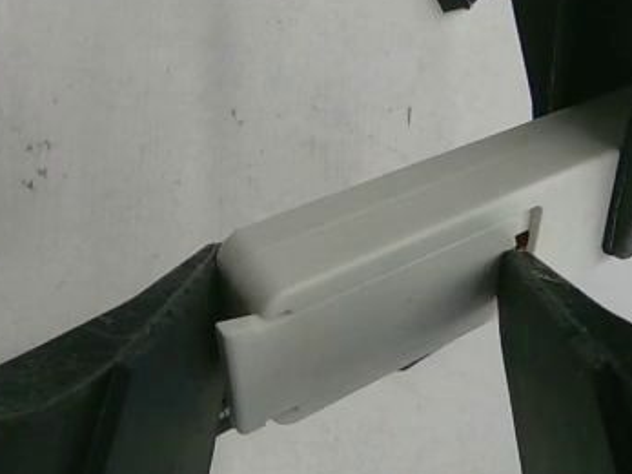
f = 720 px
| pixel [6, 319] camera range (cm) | 30.7 |
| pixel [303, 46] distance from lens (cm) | 40.0 |
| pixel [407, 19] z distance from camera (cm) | 45.3 |
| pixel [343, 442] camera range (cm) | 42.3 |
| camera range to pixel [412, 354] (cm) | 14.3 |
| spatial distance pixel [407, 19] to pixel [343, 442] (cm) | 26.3 |
